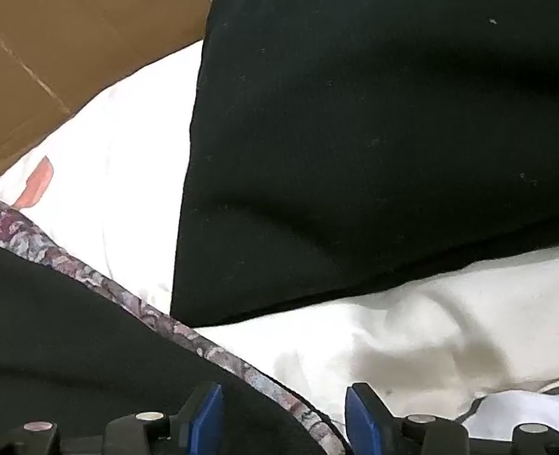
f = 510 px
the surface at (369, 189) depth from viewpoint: 19 centimeters
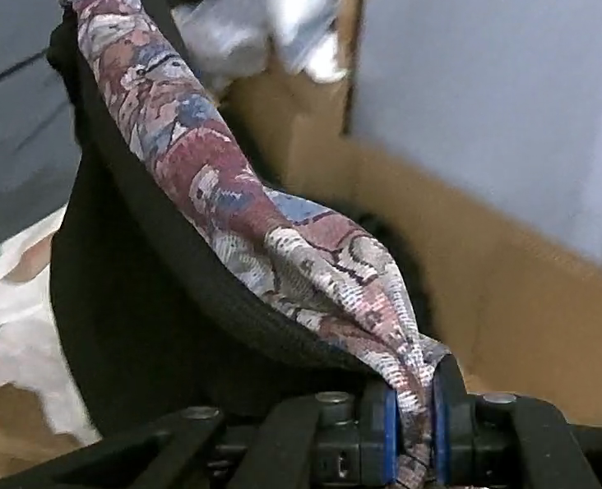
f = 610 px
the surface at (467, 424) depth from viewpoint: 10 centimeters
